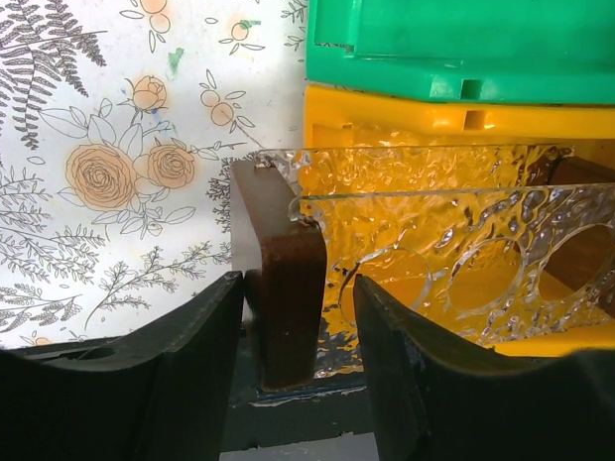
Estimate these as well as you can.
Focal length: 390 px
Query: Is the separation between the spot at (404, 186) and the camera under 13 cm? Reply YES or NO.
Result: NO.
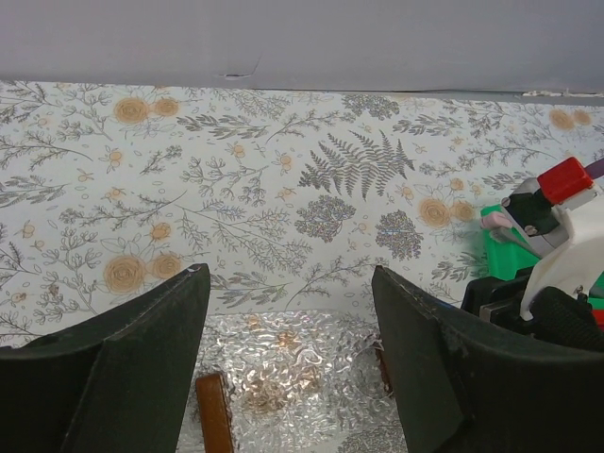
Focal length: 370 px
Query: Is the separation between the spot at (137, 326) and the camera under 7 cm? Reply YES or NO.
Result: NO.
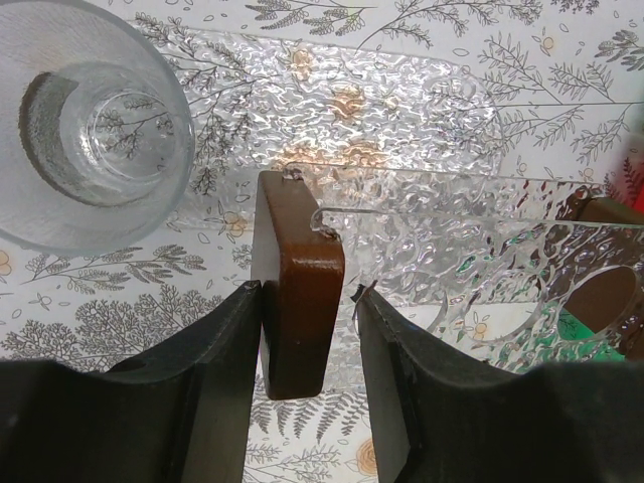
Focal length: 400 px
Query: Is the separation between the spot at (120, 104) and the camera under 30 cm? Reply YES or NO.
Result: YES.
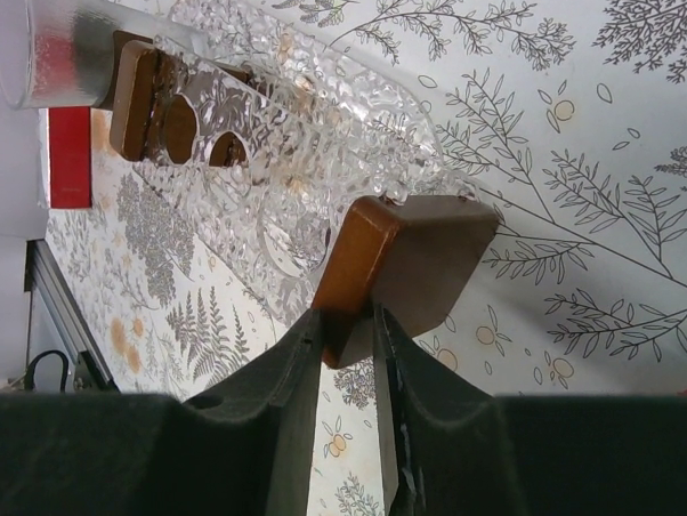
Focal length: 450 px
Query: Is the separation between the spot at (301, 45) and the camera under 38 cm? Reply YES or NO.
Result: YES.
